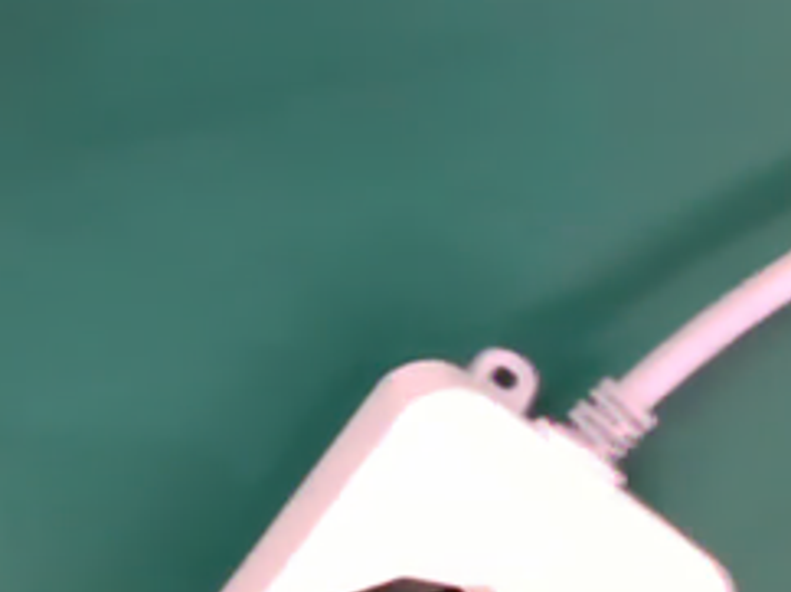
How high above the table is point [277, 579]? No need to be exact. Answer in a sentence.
Its height is 24 mm.
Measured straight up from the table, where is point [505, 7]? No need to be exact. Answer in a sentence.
It's 0 mm up.
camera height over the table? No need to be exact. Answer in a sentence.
It's 280 mm up.
